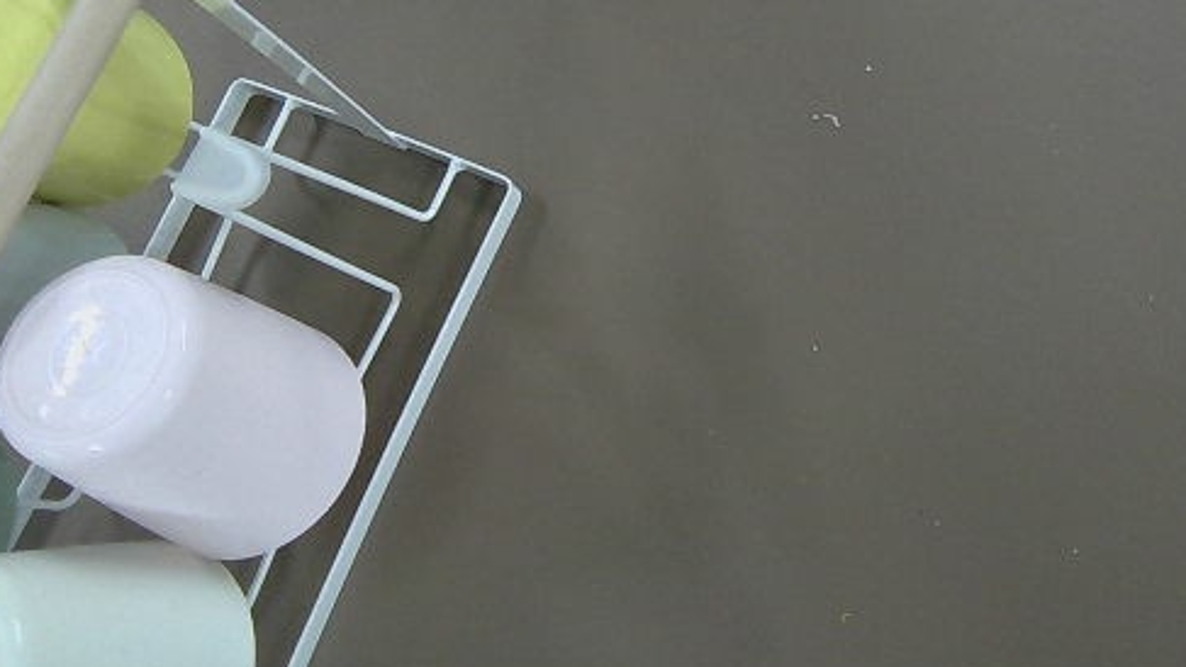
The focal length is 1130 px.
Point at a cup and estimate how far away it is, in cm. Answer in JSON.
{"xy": [169, 395], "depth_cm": 28.3}
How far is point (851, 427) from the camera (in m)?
0.42
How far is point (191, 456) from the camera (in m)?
0.29
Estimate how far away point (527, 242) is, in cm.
45.2
